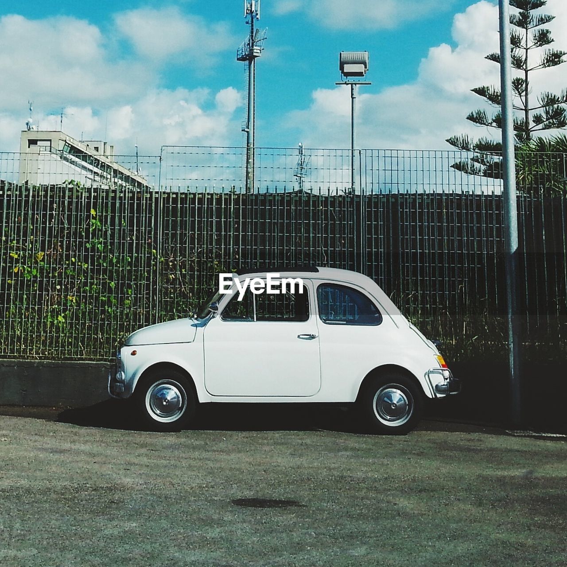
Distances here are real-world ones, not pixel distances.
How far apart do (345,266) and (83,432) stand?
4.44m

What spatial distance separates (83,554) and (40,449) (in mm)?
3494

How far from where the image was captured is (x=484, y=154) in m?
10.8

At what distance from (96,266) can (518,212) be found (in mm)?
6156

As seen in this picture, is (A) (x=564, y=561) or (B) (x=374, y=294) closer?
(A) (x=564, y=561)

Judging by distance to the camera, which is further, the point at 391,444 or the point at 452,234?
the point at 452,234

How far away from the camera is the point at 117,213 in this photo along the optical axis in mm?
11266

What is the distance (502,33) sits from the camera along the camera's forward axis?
398 inches

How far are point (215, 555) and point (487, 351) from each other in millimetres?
7361

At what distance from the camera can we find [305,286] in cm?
880

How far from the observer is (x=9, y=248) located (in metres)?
11.2

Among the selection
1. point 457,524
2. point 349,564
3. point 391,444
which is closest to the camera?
point 349,564

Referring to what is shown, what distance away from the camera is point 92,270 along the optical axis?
36.6 feet

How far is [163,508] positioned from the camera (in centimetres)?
517

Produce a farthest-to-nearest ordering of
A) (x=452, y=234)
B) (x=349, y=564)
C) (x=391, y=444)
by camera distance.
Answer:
(x=452, y=234) > (x=391, y=444) > (x=349, y=564)

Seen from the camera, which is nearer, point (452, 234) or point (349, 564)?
point (349, 564)

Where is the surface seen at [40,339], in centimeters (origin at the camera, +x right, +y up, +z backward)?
(-353, -81, -1104)

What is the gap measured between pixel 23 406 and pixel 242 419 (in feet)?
10.3

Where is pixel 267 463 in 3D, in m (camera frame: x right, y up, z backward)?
(-0.14, -1.63, -6.92)

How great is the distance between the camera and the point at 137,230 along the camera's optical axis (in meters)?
11.2

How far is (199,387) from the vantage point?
8391 mm

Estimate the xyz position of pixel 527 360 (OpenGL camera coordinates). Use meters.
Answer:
(3.32, -1.05, -10.36)

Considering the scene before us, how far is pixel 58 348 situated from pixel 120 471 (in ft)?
16.2
